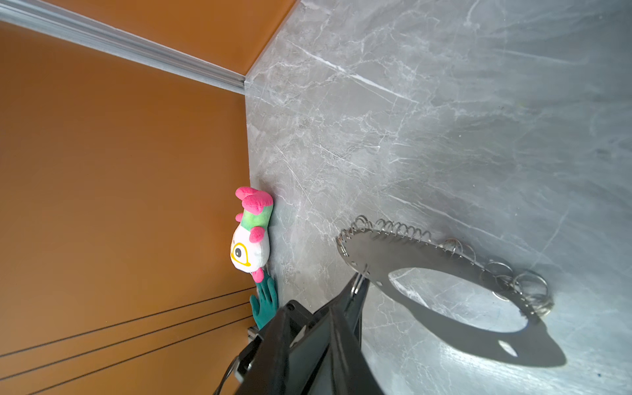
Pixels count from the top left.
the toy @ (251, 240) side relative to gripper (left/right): left
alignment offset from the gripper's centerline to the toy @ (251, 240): left by 130 millimeters, then down by 217 millimeters
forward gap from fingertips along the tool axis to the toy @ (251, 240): 328 millimeters
